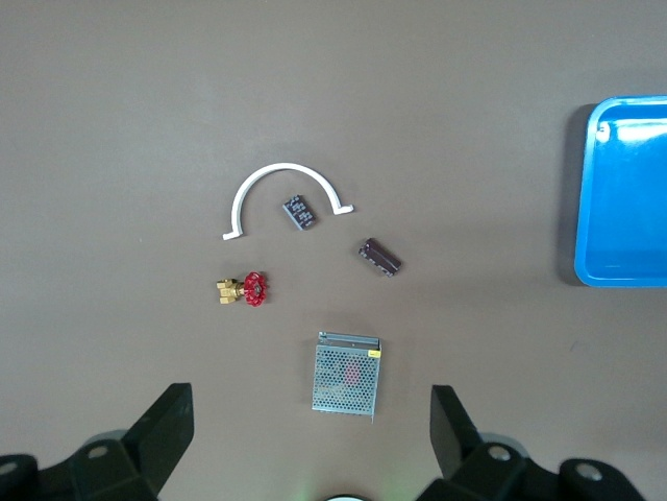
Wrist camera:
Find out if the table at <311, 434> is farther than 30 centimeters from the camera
yes
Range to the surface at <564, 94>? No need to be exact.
57 centimeters
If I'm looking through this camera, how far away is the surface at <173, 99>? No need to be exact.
60 centimeters
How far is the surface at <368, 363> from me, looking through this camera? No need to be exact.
62 centimeters
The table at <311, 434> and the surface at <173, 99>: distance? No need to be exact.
58 centimeters
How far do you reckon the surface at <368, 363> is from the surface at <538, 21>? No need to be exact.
55 centimeters
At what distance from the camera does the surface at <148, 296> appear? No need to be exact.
66 centimeters
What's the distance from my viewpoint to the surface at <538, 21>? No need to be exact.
55 centimeters
